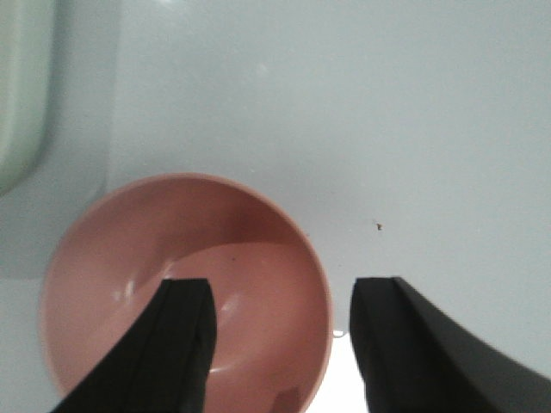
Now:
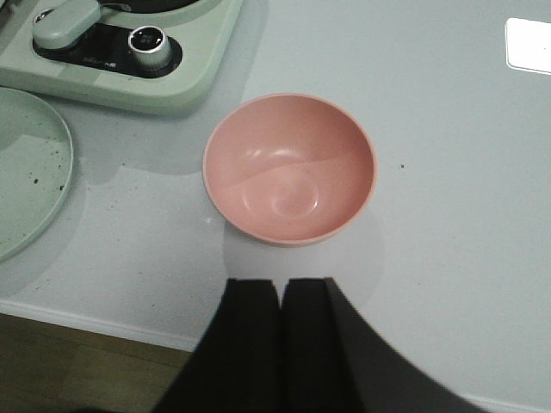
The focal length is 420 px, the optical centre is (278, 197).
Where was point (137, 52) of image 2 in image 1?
out of view
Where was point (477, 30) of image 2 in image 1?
out of view
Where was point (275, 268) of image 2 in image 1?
out of view
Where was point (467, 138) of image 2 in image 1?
[483, 157]
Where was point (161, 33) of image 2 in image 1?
out of view
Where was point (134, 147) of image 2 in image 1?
out of view
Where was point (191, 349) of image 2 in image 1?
out of view
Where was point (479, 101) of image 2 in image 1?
[508, 76]
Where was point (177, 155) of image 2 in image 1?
[13, 242]
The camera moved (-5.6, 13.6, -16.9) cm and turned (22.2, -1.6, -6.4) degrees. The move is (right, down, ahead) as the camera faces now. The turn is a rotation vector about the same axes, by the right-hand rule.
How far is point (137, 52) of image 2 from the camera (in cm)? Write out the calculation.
Match in image 1: out of view, so can't triangulate
Depth: about 33.9 cm
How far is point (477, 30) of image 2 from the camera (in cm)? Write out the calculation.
Match in image 1: out of view, so can't triangulate
Depth: about 45.7 cm
